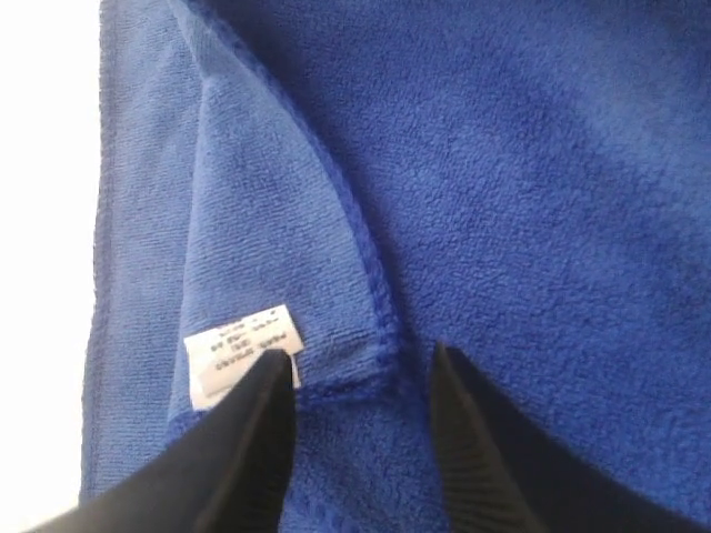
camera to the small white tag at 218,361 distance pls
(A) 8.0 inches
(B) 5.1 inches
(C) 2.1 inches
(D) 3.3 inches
B
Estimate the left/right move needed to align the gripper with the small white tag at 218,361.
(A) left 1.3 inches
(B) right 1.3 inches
A
